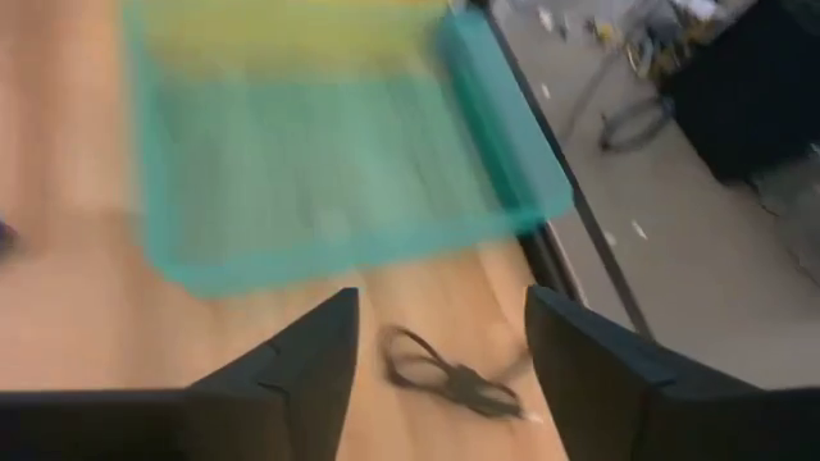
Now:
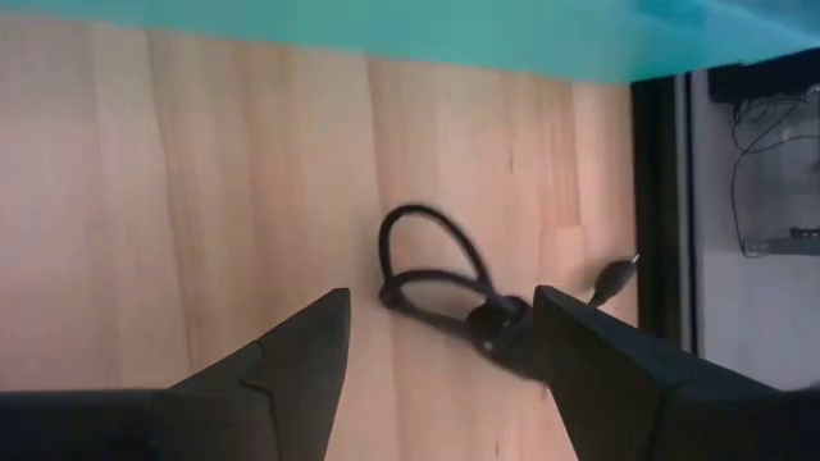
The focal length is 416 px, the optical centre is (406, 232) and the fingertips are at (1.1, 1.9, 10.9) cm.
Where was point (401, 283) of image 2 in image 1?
[396, 368]
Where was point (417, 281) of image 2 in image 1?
[402, 364]
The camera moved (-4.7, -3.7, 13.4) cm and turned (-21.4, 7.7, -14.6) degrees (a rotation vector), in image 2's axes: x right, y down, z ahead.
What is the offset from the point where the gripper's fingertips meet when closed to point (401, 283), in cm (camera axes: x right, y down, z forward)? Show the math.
Same point in image 1: (396, 368)
Lens distortion: small
With the camera's turn undone = (396, 368) rotated by (21.4, -7.7, 14.6) degrees = (328, 197)
Parallax in y = 197 − 283 = -86 px
Pixels from centre = 197 − 232 = -35 px
Depth = (focal length × move down − pixels from centre × move ahead) / parallax = (416 × (-3.7) − (-35) × 13.4) / (-86) = (-1539.2 − (-469)) / (-86) = -1070.2 / (-86) = 12.4 cm
Right of the camera = (x − centre x) × depth / focal length = (401 − 406) × 12.4 / 416 = -0.1 cm
Down from the camera = (y − centre y) × depth / focal length = (283 − 232) × 12.4 / 416 = 1.5 cm
From the fingertips = (right, down, depth) − fingertips = (-0.1, 1.5, 12.4) − (1.1, 1.9, 10.9) = (-1.2, -0.4, 1.5) cm
Between the fingers? no
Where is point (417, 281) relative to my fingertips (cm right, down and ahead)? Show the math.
Same point in image 1: (402, 364)
Lens distortion: small
With the camera's turn undone = (402, 364) rotated by (21.4, -7.7, 14.6) degrees = (334, 194)
Parallax in y = 194 − 281 = -87 px
Pixels from centre = 194 − 232 = -38 px
Depth = (focal length × move down − pixels from centre × move ahead) / parallax = (416 × (-3.7) − (-38) × 13.4) / (-87) = (-1539.2 − (-509.2)) / (-87) = -1030 / (-87) = 11.8 cm
Right of the camera = (x − centre x) × depth / focal length = (417 − 406) × 11.8 / 416 = 0.3 cm
Down from the camera = (y − centre y) × depth / focal length = (281 − 232) × 11.8 / 416 = 1.4 cm
From the fingertips = (right, down, depth) − fingertips = (0.3, 1.4, 11.8) − (1.1, 1.9, 10.9) = (-0.8, -0.5, 0.9) cm
Between the fingers? maybe
